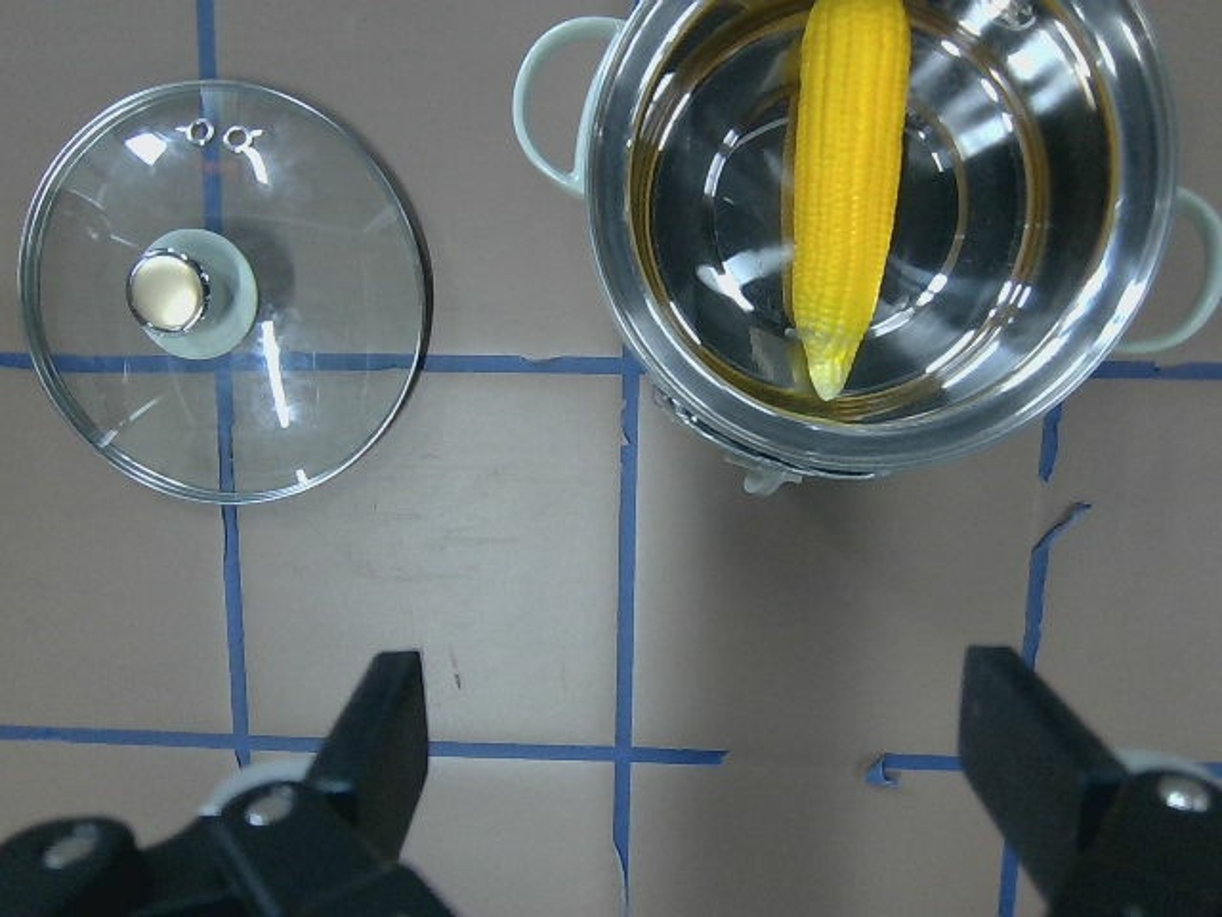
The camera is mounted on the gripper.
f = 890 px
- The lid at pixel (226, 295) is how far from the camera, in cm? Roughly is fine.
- 47 cm
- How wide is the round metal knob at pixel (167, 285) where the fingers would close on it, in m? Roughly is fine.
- 0.04 m
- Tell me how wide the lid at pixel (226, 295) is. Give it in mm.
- 238 mm
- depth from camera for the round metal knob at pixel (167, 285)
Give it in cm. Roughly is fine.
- 45 cm
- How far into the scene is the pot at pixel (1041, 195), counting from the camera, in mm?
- 402 mm
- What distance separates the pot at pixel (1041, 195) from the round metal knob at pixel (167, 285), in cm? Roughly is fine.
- 42 cm
